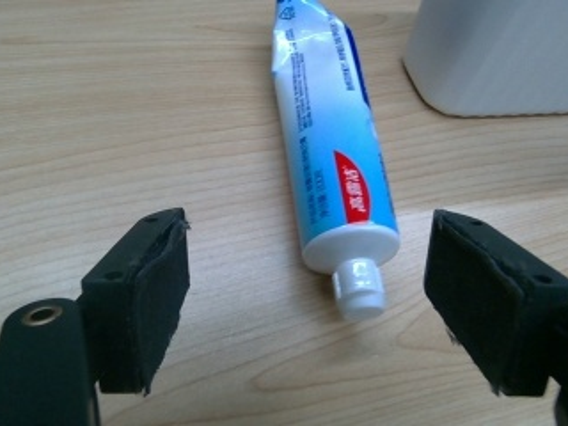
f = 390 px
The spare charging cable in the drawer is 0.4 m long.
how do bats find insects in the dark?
Most insect-eating bats use echolocation, making high-pitched calls and listening for the echoes.
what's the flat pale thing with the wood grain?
a wooden tabletop
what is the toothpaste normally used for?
brushing teeth
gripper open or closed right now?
open
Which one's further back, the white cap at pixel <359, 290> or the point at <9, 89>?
point at <9, 89>
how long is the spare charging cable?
The spare charging cable is 0.4 m long.
